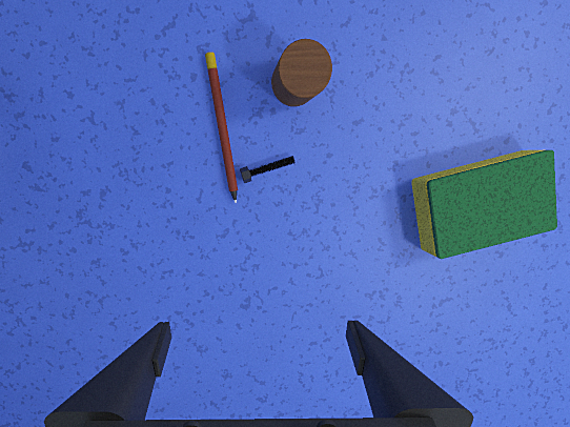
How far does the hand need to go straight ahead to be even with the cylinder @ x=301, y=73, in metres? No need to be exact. 0.20 metres
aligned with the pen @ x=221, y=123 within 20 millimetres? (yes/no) no
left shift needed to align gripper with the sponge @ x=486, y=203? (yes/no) no
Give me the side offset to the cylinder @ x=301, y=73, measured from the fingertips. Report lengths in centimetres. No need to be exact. right: 3 centimetres
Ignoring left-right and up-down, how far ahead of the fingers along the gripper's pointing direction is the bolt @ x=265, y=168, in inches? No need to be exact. 9 inches
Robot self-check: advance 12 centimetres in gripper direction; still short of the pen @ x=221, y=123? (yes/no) yes
